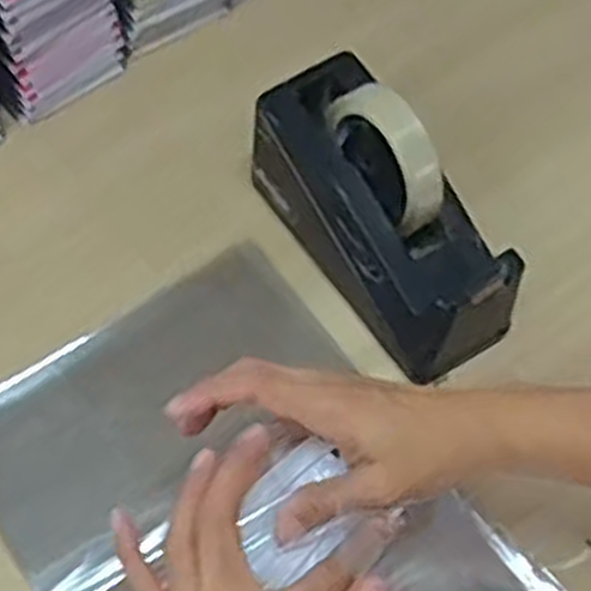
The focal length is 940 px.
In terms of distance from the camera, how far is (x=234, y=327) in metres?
0.638

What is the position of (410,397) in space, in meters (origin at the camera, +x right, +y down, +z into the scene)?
(0.052, 0.048, 0.444)

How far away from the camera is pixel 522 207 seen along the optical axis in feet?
2.432

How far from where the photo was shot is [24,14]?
2.128 ft

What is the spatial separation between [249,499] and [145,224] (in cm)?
35.3

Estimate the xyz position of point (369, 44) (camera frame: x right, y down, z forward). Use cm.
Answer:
(5.6, -19.6, 79.6)

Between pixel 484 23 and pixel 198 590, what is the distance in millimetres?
563

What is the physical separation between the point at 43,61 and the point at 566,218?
0.401 meters

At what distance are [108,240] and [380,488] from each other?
38.5 centimetres

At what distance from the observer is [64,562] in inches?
22.14

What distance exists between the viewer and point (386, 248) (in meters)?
0.616

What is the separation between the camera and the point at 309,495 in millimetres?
446

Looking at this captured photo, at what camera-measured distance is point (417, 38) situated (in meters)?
0.792

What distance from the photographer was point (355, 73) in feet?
2.171

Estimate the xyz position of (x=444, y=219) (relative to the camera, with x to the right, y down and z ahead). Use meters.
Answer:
(0.092, -0.046, 0.627)

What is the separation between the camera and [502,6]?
810 millimetres
